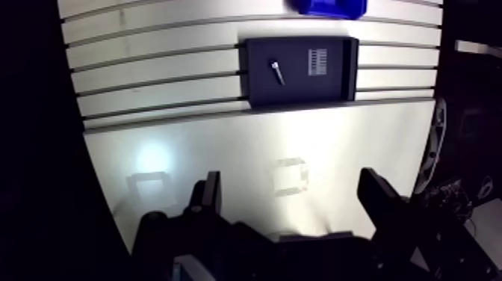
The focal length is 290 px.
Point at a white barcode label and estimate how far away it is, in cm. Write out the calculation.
Position in the image: (317, 54)
Edges: (317, 48), (317, 75)
Apparent size = 75 - 48 = 27 px
Real size ≈ 5.0 cm
Distance = focal length × real size / apparent size = 290 × 5.0 / 27 = 53.7 cm
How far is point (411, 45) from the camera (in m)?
0.522
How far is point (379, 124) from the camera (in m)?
0.584
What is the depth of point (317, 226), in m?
0.704
